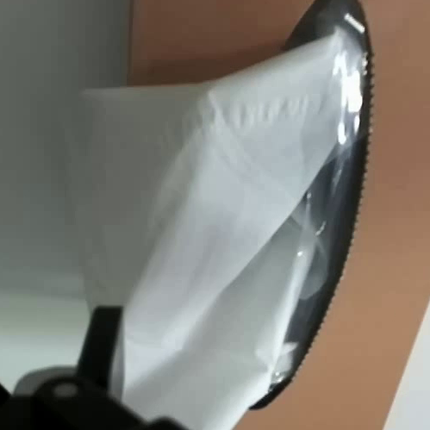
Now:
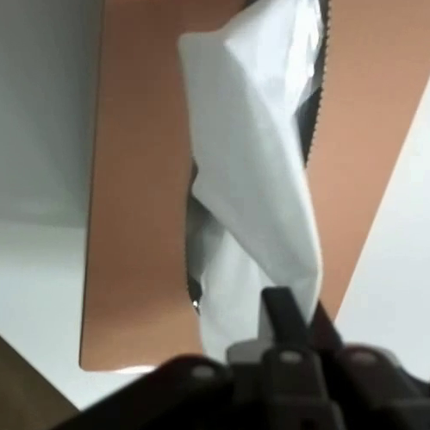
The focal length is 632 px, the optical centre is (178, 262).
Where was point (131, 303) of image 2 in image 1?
hidden
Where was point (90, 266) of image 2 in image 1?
hidden
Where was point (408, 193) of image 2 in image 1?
out of view
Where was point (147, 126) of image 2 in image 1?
hidden
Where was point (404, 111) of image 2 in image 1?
out of view
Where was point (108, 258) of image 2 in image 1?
hidden
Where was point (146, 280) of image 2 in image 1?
hidden
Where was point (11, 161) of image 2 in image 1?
[46, 235]
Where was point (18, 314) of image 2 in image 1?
hidden
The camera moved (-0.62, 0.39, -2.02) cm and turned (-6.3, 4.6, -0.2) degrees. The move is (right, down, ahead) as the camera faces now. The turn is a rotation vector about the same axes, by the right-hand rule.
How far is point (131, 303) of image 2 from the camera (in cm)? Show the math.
Same point in image 1: hidden, so can't triangulate
Depth ≈ 27.9 cm
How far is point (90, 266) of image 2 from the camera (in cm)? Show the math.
Same point in image 1: hidden, so can't triangulate
Depth ≈ 26.5 cm
